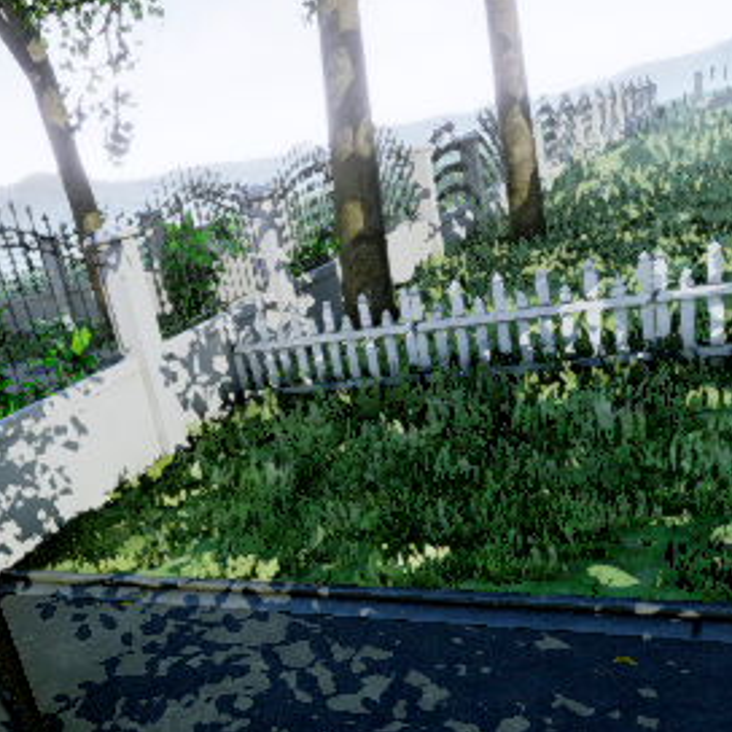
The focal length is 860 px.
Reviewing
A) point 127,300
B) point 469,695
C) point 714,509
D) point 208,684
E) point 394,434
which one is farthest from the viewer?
point 127,300

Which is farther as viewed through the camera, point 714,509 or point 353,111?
point 353,111

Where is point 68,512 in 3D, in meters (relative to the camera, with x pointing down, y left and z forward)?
(1.44, 2.92, 7.99)

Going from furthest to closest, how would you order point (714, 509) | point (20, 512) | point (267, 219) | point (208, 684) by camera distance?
point (267, 219)
point (20, 512)
point (714, 509)
point (208, 684)

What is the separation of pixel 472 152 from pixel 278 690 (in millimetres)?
17451

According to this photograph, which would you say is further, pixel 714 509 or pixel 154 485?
pixel 154 485

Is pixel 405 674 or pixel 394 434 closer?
pixel 405 674

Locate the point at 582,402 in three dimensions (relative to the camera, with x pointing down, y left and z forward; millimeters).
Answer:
(417, -1979, 8630)

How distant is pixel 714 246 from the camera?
8.74 meters

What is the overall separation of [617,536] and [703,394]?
2.92 m

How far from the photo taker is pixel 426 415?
9431 millimetres

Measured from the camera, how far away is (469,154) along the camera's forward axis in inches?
818

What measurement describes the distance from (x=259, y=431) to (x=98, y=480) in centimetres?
192

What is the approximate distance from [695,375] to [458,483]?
2885 mm

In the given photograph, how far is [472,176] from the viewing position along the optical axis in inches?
822

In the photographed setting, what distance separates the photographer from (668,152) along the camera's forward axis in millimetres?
27935

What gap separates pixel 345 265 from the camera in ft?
40.9

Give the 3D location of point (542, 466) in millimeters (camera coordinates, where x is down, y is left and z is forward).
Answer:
(870, -1381, 7263)

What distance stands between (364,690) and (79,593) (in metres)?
2.99

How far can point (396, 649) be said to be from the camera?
5000 mm

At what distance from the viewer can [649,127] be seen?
47.1 m

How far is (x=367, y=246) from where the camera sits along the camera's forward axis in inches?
484

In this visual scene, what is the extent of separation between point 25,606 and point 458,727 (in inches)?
153
